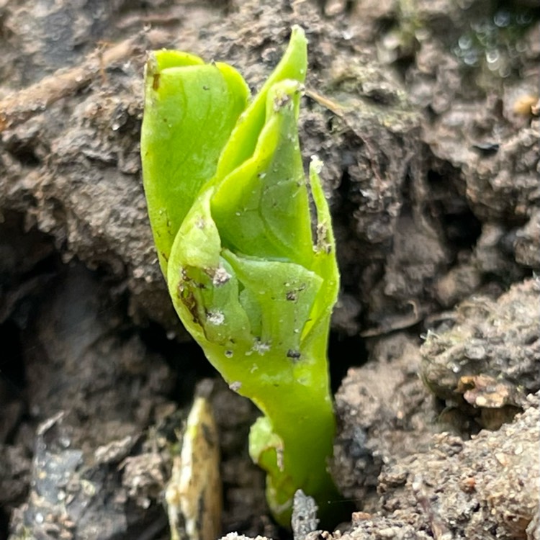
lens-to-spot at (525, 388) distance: 0.075 m.
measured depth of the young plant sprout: 0.071 m.
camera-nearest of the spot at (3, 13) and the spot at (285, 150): The spot at (285, 150).
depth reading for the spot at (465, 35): 0.095 m.
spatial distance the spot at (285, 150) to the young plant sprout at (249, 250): 0.007 m.
